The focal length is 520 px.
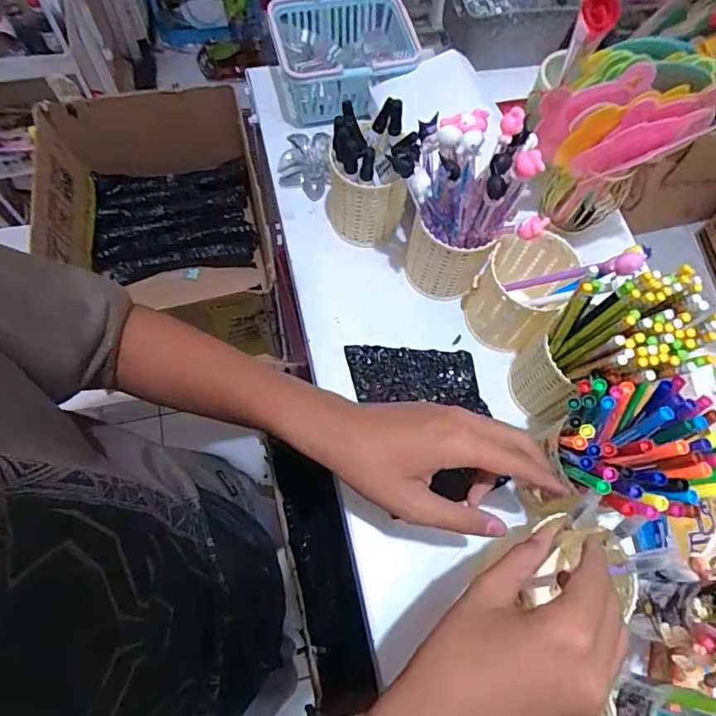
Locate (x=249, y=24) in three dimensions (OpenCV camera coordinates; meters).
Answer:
(-0.379, -1.159, 1.793)

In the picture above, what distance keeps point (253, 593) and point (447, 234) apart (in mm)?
400

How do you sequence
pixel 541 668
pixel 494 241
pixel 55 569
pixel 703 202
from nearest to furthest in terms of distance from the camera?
1. pixel 541 668
2. pixel 55 569
3. pixel 494 241
4. pixel 703 202

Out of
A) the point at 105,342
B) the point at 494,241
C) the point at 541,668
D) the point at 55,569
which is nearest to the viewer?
the point at 541,668

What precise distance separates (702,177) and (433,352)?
1.584m

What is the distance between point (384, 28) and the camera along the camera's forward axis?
63.7 cm

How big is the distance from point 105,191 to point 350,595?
2.590 feet

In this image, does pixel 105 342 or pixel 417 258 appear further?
pixel 417 258

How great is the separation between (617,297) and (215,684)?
0.462m

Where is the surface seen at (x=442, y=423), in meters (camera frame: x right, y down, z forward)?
(0.058, 0.045, 0.356)

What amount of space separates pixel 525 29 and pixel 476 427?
0.506m

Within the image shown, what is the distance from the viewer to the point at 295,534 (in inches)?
30.44

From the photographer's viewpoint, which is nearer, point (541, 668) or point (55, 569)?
point (541, 668)

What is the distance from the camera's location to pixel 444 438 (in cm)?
34.9

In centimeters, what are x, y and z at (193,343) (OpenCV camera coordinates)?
(-13.8, -1.2, 43.2)

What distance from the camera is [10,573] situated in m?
0.295

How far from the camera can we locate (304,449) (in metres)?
0.373

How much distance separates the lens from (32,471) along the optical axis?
0.309 m

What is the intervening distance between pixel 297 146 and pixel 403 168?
19.9 centimetres

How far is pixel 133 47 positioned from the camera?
1.944m

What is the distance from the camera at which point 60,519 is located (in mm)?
334

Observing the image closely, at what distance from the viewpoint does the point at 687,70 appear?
438 millimetres

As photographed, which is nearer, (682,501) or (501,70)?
(682,501)
